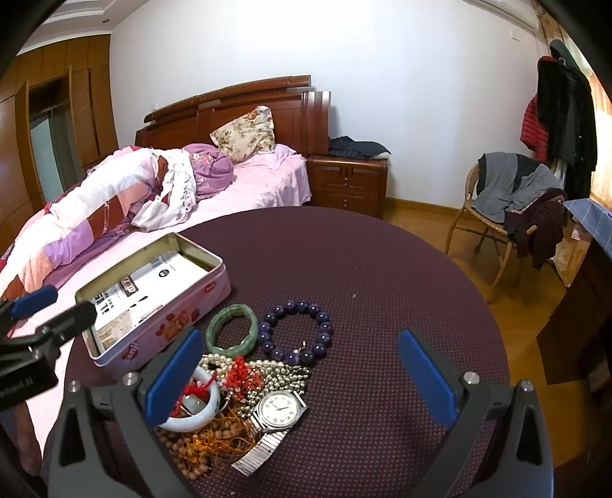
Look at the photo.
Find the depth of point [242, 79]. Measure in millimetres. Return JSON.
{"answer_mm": 1472}

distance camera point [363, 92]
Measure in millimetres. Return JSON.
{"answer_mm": 1357}

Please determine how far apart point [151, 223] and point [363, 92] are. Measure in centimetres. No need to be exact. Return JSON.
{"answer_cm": 163}

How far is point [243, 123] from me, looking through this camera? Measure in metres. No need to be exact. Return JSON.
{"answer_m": 1.39}

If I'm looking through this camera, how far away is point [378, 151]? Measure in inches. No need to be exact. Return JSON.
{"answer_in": 55}

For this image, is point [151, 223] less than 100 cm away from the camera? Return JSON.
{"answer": true}

